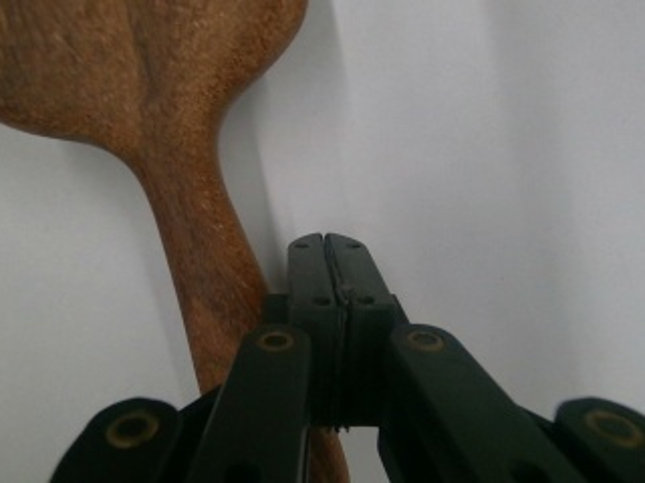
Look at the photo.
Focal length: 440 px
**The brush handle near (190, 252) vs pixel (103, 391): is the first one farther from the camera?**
nope

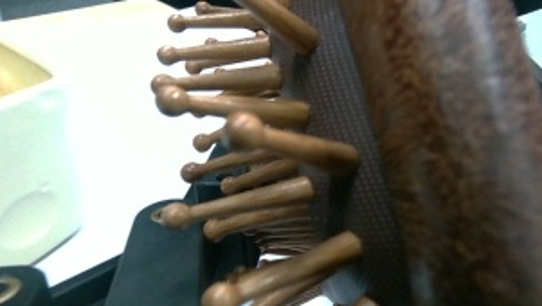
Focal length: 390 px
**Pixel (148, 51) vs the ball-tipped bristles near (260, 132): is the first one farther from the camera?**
yep

